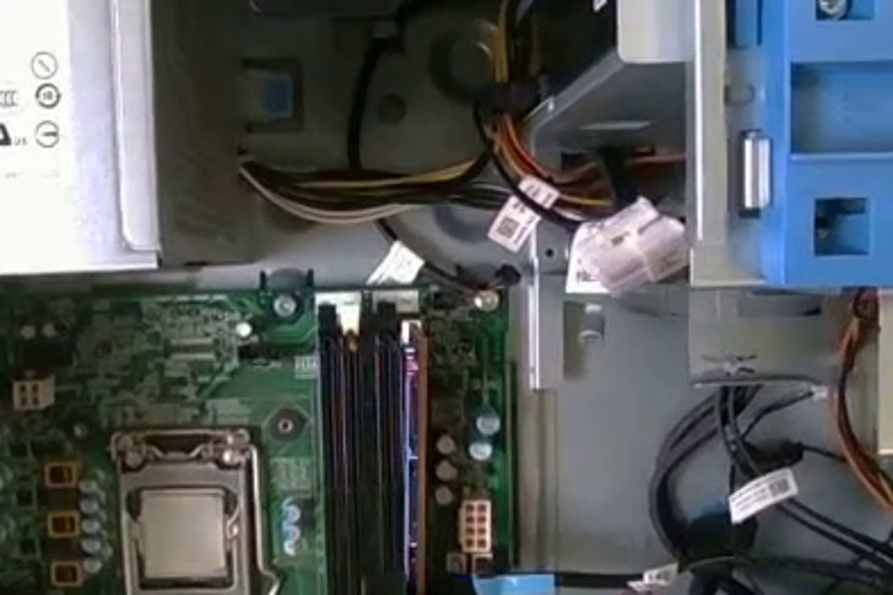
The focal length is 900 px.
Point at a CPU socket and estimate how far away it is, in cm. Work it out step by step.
Location: (187, 480)
Edge pixels: (124, 526), (257, 512)
Size in pixels = sqrt((257 - 124)^2 + (526 - 512)^2) = 134 px
True size ≈ 4.8 cm
Depth = focal length * true size / size in pixels = 900 * 4.8 / 134 = 32.2 cm
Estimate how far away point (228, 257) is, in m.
0.275
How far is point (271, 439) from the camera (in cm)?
32.8
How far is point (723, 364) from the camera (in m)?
0.281
